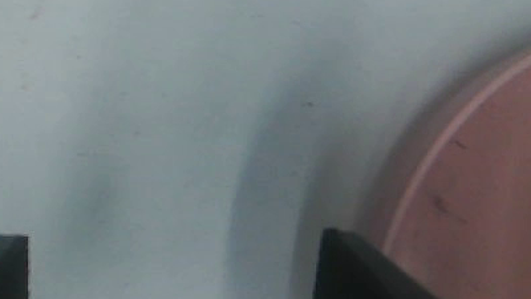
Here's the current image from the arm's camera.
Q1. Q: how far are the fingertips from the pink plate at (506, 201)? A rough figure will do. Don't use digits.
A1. Sixteen centimetres

